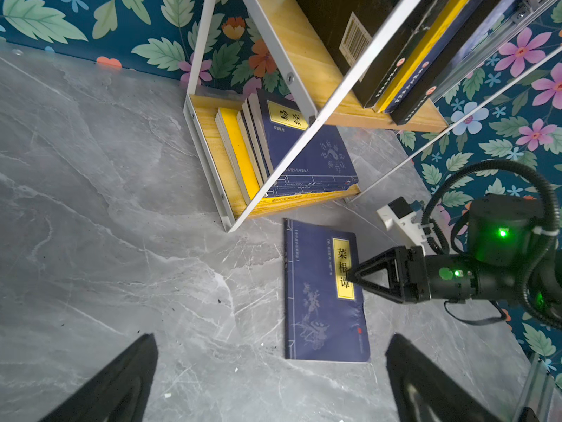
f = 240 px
If you compare how far the navy book at pixel [325, 326] and the yellow label at pixel [341, 245] are from the gripper's fingertips, which one is closer?
Answer: navy book
Which side of the image would the yellow book at pixel [449, 18] move toward on its way to the navy book at pixel [325, 326], the left or the right?
Answer: left
If the gripper travels 9 cm the way it's pointing, do its fingertips stop short of the point level with the yellow book at pixel [449, 18]? Return a boolean.
Answer: true
Is the yellow book at pixel [449, 18] located up or down from the navy book at pixel [325, 326], as seen in the picture?
Answer: up
